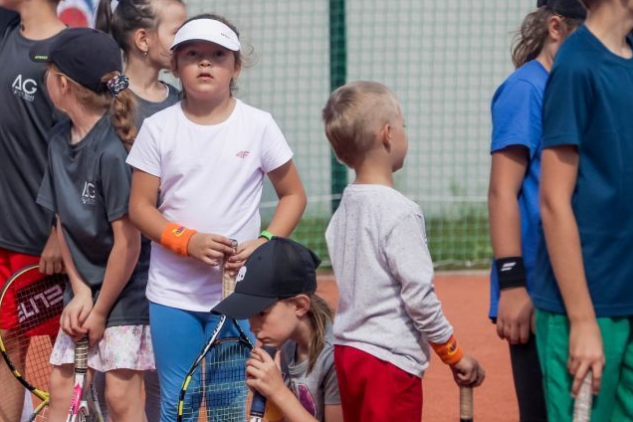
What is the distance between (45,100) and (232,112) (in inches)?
45.3

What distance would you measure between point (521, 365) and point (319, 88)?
17833 millimetres

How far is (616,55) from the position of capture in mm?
7107

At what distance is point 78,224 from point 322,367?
1507 millimetres

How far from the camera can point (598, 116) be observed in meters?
7.02

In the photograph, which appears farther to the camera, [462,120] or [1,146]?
[462,120]

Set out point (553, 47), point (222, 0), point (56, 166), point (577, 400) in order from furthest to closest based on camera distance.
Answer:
point (222, 0)
point (56, 166)
point (553, 47)
point (577, 400)

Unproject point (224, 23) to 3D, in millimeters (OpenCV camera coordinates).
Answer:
(-287, -585, 9639)

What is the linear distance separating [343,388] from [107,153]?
2007mm

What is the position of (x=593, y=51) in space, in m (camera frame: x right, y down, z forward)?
(0.63, -0.36, 7.06)

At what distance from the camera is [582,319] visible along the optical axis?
22.7ft

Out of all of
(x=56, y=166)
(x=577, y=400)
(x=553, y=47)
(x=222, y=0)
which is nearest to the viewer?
(x=577, y=400)

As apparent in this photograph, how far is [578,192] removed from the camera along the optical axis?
714 cm

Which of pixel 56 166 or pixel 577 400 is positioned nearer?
pixel 577 400

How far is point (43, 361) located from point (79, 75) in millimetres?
1658

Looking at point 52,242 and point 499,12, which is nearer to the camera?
point 52,242

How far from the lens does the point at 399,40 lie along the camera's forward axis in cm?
2594

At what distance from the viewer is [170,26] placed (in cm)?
1040

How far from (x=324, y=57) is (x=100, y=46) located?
16144mm

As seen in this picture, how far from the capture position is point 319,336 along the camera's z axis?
872 cm

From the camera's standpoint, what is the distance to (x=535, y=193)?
8.00 meters

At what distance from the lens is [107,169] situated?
980 cm

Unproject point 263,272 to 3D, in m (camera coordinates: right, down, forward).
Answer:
(-0.15, 0.17, 8.45)
